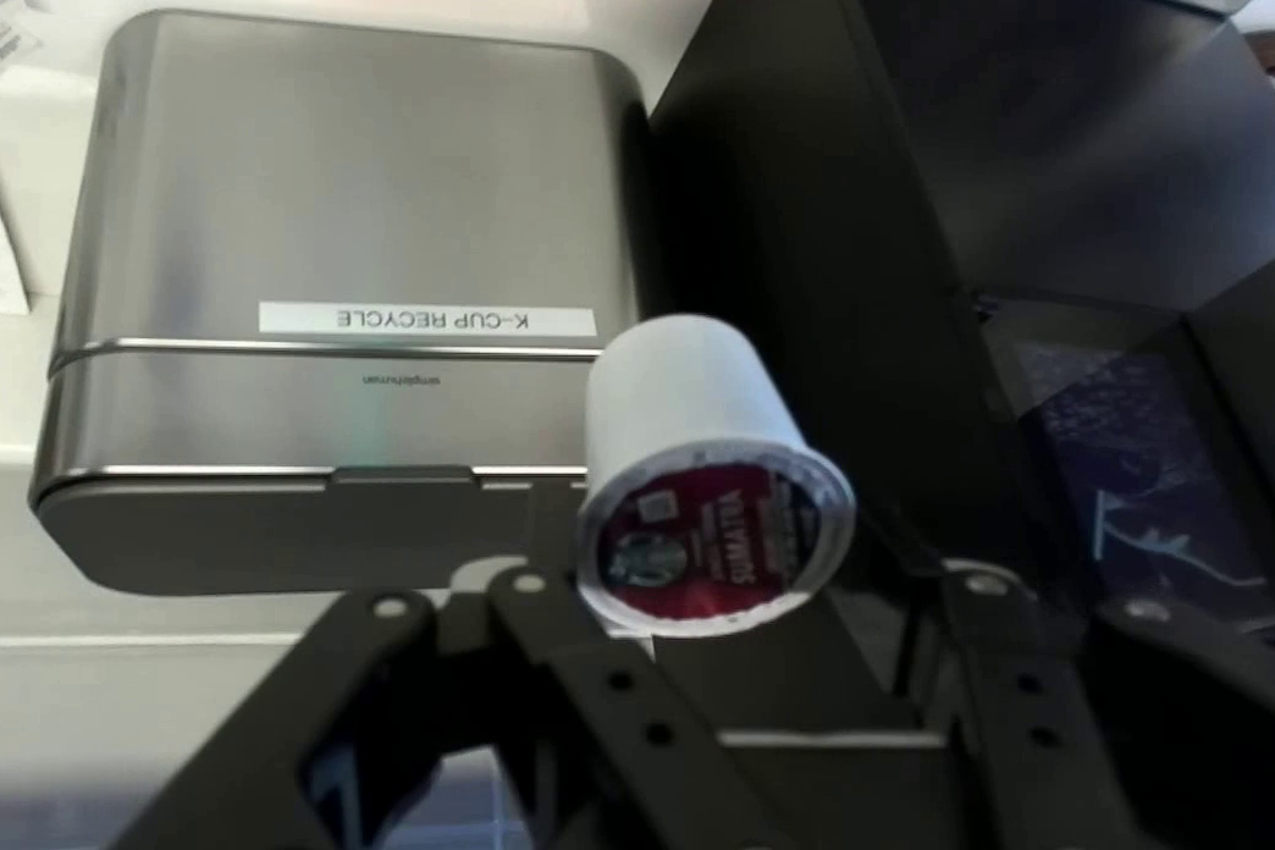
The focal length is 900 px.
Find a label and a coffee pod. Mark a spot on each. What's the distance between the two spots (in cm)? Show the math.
Label: pixel (425, 320), depth ≈ 31.8 cm
Coffee pod: pixel (712, 475), depth ≈ 14.9 cm
Offset in the image plane ≈ 8.4 cm
Depth offset = 31.8 − 14.9 = 16.9 cm
Straight-line distance = √(offset in the image plane² + depth offset²) = √(8.4² + 16.9²) = 18.9 cm
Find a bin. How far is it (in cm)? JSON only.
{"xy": [371, 183], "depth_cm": 34.2}
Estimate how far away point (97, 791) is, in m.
0.434
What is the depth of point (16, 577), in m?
0.463
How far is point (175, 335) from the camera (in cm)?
29.5
